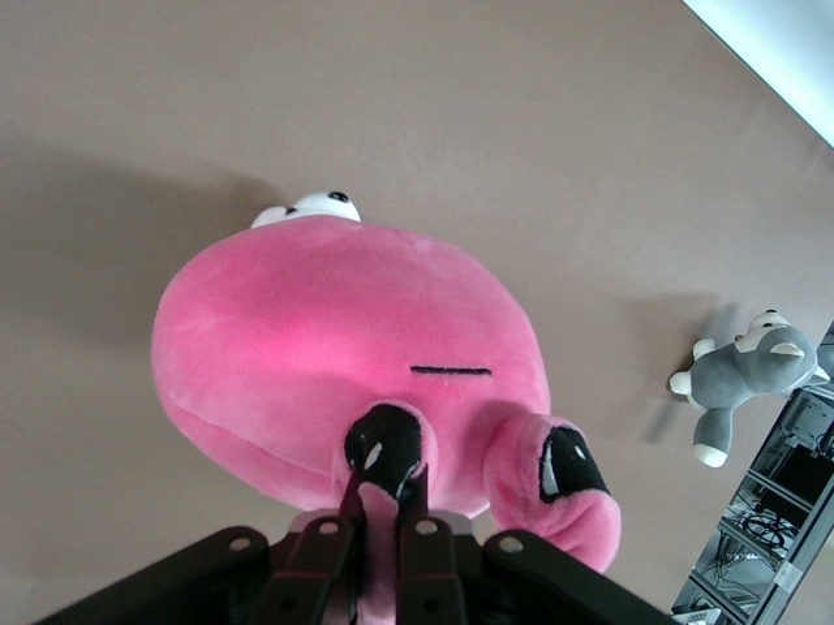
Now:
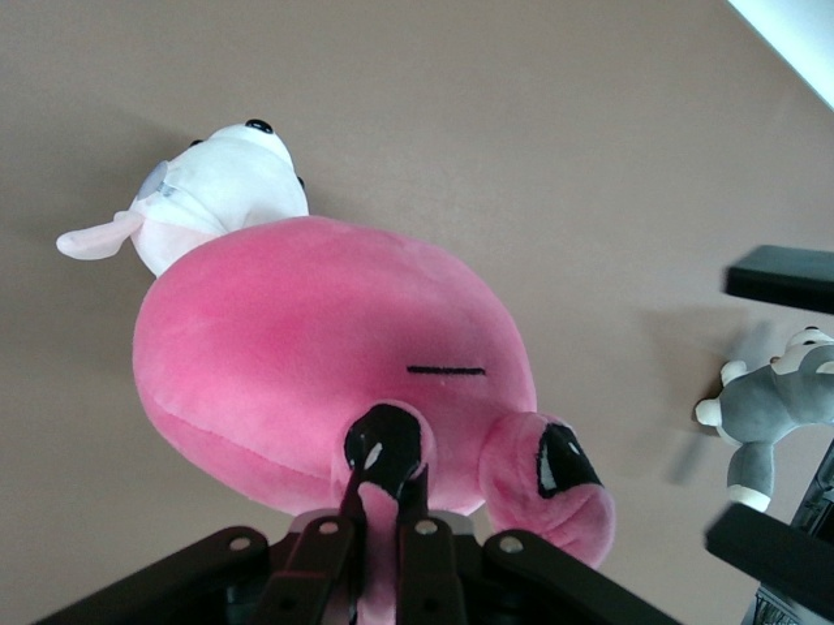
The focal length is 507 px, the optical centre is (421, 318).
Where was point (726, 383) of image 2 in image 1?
[697, 358]
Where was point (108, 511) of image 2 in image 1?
[197, 474]
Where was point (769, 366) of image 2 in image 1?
[733, 344]
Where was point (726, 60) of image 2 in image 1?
[709, 81]
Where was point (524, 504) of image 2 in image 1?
moved
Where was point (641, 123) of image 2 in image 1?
[633, 140]
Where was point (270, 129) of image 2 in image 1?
[348, 193]
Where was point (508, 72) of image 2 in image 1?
[522, 105]
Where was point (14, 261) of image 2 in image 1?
[128, 282]
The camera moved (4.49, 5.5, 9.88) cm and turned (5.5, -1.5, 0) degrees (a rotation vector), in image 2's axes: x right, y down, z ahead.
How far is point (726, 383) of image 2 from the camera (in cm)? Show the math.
Match in image 1: (697, 358)
Lens distortion: small
Corrected for the turn = (697, 358) rotated by (-5.5, 1.5, 0) degrees = (718, 408)
Disparity in y = 408 − 383 = 25 px
Pixels from centre = 408 − 318 = 90 px
Depth = (focal length × move down − pixels from centre × move ahead) / disparity = (507 × 5.5 − 90 × 9.88) / 25 = (2788.5 − 889.2) / 25 = 1899.3 / 25 = 76.0 cm
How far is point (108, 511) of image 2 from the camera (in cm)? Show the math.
Match in image 1: (197, 474)
Lens distortion: small
Corrected for the turn = (197, 474) rotated by (-5.5, 1.5, 0) degrees = (205, 527)
Disparity in x = 205 − 108 = 97 px
Pixels from centre = 205 − 421 = -216 px
Depth = (focal length × move right − pixels from centre × move ahead) / disparity = (507 × 4.49 − (-216) × 9.88) / 97 = (2276.43 − (-2134.08)) / 97 = 4410.51 / 97 = 45.5 cm
